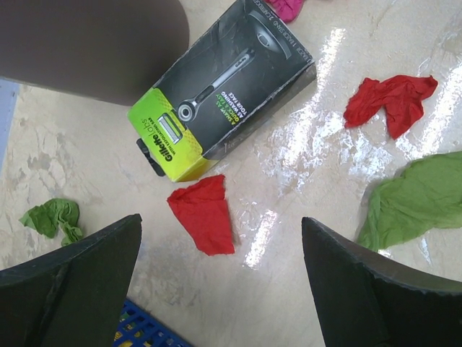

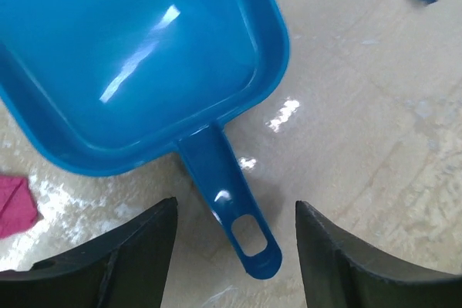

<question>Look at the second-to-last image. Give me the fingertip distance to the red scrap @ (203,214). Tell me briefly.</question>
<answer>Around 18 centimeters, I'd say.</answer>
